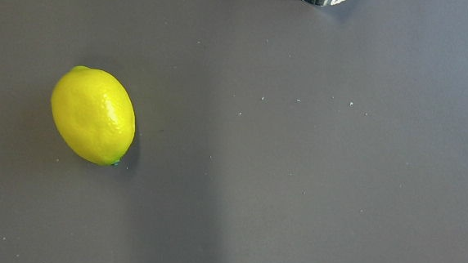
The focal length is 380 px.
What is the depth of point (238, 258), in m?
0.379
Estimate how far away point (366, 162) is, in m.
0.375
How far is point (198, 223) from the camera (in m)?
0.378
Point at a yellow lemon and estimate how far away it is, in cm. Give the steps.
Position in the image: (93, 113)
Edges: (59, 79), (128, 147)
Size in pixels = sqrt((128 - 59)^2 + (147 - 79)^2) = 97 px
Real size: about 8.1 cm
Distance from the camera = focal length * real size / size in pixels = 380 * 8.1 / 97 = 31.7 cm
